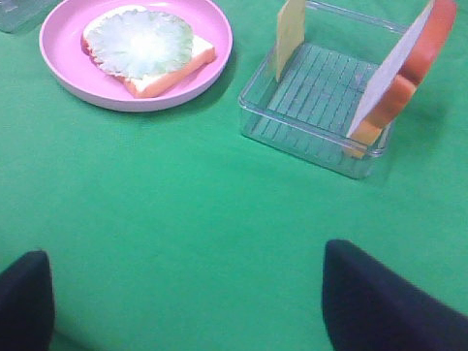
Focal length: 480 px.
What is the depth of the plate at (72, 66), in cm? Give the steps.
Physical size: about 20.1 cm
Edge pixels: (40, 45), (232, 45)
Size in pixels = 232 - 40 = 192 px
Distance = focal length * physical size / size in pixels = 480 * 20.1 / 192 = 50.2 cm
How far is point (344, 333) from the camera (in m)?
0.11
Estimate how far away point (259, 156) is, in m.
0.45
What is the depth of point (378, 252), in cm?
39.2
